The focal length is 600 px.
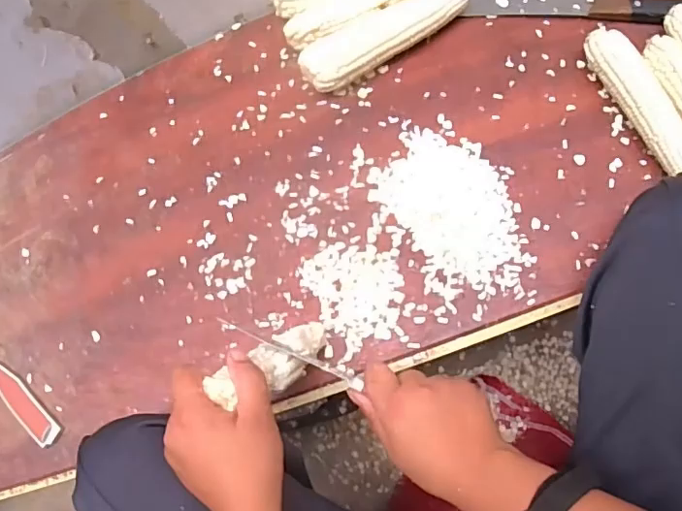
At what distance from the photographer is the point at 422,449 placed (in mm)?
381

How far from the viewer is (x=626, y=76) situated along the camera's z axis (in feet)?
1.618

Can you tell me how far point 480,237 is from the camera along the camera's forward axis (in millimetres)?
514

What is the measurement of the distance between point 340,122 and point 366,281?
0.524 feet

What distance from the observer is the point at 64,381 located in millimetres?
547

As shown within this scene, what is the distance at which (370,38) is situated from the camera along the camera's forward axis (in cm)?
54.3

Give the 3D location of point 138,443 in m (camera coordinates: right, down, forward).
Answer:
(-0.153, 0.141, 0.416)

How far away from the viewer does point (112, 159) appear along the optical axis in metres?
0.600

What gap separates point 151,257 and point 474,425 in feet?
1.141

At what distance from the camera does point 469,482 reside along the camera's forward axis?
1.201 feet

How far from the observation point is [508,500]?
354 millimetres

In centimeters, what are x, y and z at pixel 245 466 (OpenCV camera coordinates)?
(-6.2, 13.6, 36.4)

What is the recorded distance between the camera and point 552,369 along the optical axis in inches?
29.05

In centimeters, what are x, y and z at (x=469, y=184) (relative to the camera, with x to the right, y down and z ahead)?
(11.7, -6.5, 53.0)
